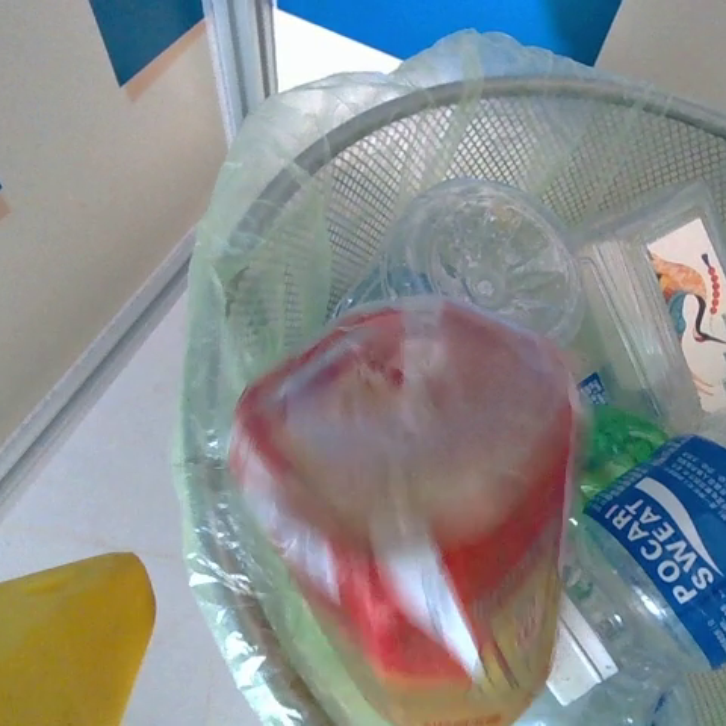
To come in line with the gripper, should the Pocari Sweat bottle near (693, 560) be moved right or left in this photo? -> left
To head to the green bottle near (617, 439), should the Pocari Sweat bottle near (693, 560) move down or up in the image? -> up
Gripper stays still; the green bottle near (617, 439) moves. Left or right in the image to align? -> left
